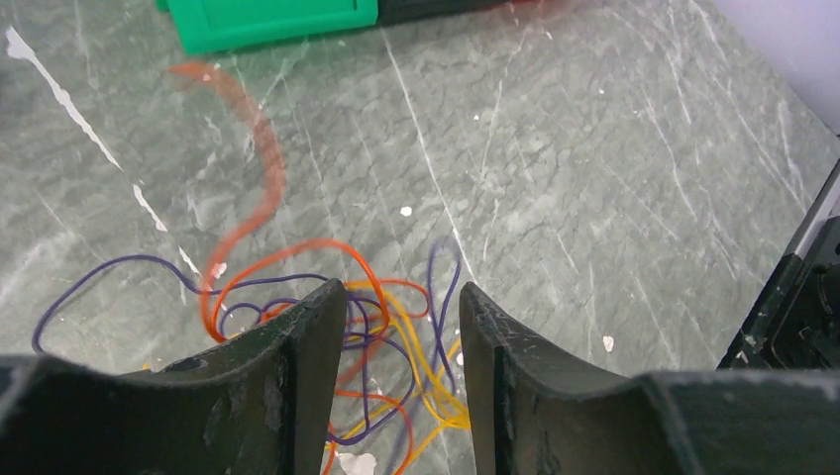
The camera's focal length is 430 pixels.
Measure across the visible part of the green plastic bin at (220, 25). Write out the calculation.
Real size: about 11.0 cm
Opposite edges: (176, 27), (362, 27)
Size in pixels = 362 - 176 = 186 px
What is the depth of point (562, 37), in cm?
37.7
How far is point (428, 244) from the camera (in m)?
0.265
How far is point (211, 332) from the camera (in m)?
0.211
